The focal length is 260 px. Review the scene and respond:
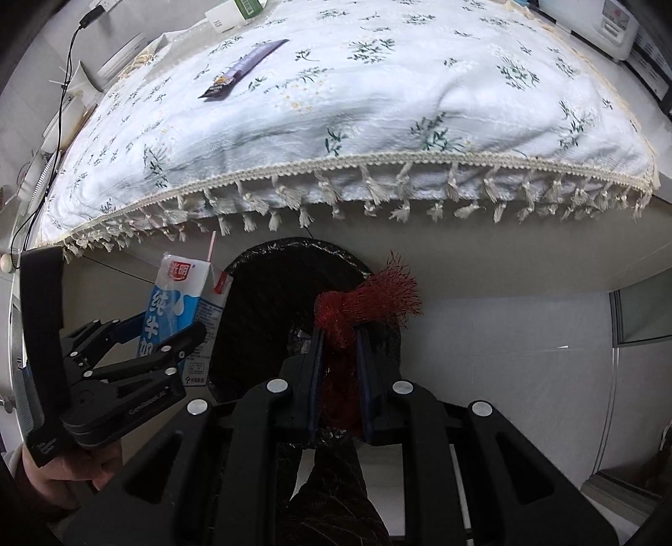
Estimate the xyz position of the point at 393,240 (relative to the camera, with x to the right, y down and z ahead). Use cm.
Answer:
(6.9, -4.5, 34.6)

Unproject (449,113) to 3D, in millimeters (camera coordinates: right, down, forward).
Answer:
(60, -90, 116)

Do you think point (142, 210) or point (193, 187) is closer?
point (193, 187)

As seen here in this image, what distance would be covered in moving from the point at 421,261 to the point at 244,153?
347 mm

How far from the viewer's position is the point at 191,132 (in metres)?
0.14

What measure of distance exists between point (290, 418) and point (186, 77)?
0.33 meters

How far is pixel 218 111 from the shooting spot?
0.14m

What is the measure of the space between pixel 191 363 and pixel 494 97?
0.29m

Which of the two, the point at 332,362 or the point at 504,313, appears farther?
the point at 504,313

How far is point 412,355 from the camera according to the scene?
2.810 ft

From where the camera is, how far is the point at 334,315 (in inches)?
4.48

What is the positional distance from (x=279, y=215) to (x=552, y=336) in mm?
1111

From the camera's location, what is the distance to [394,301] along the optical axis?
11.4 centimetres

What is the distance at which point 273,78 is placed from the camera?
142 mm

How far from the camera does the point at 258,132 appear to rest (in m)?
0.14

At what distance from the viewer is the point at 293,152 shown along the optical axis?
0.15m

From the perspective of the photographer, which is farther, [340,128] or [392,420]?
[340,128]

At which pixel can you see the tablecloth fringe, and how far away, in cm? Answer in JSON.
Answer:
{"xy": [336, 197], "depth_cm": 19.1}
